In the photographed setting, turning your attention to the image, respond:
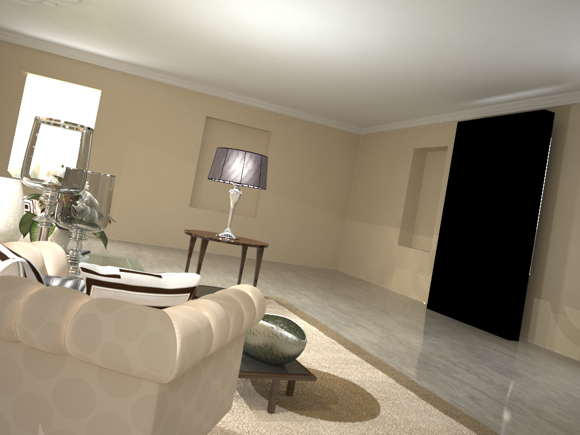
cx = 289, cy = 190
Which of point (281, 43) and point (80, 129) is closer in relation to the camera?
point (80, 129)

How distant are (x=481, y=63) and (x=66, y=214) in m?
3.64

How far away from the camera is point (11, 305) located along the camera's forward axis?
102cm

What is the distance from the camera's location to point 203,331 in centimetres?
105

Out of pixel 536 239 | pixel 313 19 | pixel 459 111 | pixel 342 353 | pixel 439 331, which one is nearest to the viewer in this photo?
pixel 342 353

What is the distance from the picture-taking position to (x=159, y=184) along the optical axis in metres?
7.03

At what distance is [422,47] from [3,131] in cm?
515

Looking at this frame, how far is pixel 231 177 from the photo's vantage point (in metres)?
3.76

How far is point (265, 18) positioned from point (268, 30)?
27cm

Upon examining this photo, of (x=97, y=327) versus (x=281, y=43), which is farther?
(x=281, y=43)

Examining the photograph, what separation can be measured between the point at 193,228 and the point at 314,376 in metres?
5.43

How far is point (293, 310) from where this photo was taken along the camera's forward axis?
13.3 ft

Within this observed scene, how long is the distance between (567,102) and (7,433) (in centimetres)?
502

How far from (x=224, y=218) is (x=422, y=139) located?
303 centimetres

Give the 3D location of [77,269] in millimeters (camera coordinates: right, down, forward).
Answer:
(-974, 363, 2297)

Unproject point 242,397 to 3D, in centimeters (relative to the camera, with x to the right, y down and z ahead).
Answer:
(-20, 85, 205)

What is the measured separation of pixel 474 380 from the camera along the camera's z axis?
9.78 feet

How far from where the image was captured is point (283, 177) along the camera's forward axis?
7.73 metres

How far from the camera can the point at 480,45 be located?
157 inches

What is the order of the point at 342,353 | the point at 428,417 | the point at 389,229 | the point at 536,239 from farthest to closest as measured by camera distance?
the point at 389,229
the point at 536,239
the point at 342,353
the point at 428,417

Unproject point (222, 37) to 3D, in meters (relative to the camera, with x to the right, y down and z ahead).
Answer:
(-0.66, -1.51, 4.94)

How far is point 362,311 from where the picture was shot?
4.69 metres

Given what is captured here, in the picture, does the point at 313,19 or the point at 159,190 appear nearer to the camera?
the point at 313,19
